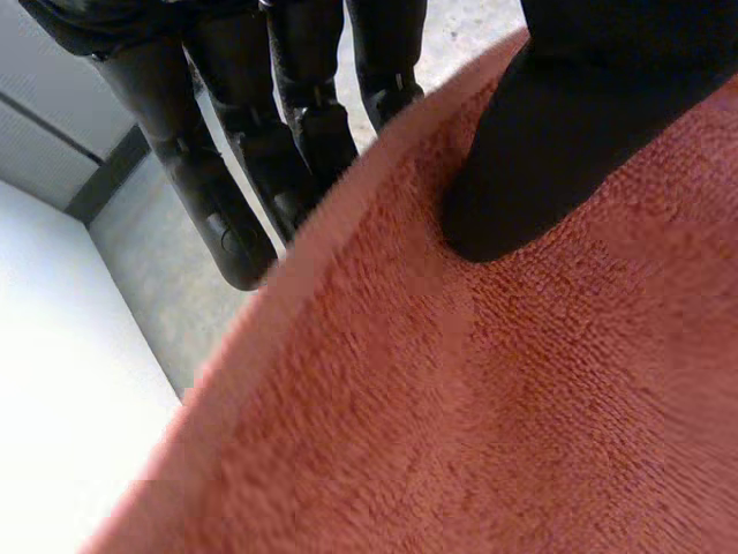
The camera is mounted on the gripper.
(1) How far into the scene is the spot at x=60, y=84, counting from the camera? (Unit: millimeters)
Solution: Roughly 1222 mm.
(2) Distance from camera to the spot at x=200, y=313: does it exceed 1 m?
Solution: No.
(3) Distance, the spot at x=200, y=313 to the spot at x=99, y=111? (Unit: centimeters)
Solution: Roughly 86.5 cm.
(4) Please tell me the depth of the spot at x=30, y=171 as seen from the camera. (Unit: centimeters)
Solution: Roughly 126.5 cm.
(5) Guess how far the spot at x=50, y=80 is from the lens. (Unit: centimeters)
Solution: Roughly 119.9 cm.
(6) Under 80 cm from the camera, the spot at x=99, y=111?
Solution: No.
